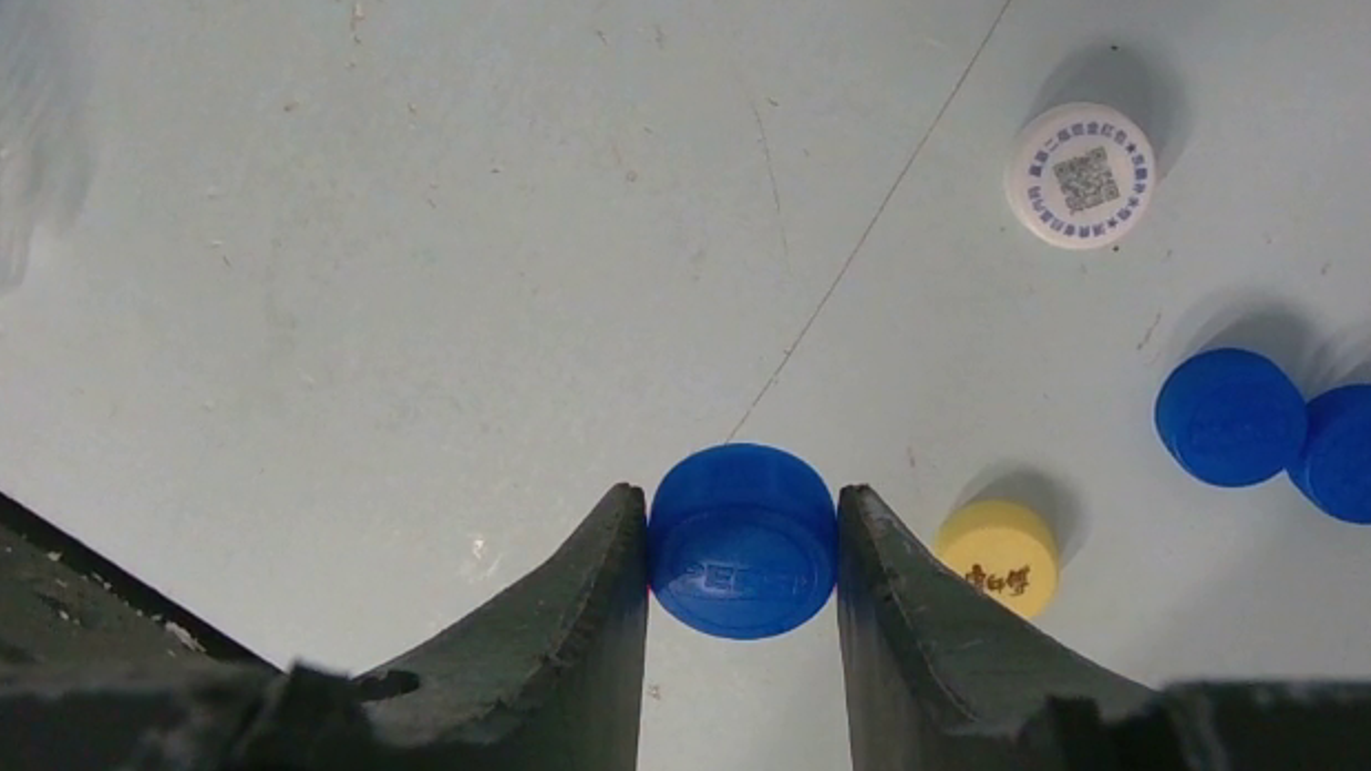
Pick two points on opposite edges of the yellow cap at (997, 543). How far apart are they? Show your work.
Physical span ~ 3.0 cm
Endpoints: (952, 513), (1057, 583)
Span in pixels = sqrt((1057 - 952)**2 + (583 - 513)**2) = 126 px
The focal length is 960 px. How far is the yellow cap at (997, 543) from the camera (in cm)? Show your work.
Depth = focal length * physical span / span in pixels = 960 * 3.0 / 126 = 22.9 cm
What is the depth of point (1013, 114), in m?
0.207
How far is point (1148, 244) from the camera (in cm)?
21.1
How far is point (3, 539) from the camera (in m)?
0.290
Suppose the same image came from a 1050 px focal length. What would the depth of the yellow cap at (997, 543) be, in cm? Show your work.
Depth = focal length * physical span / span in pixels = 1050 * 3.0 / 126 = 25.0 cm
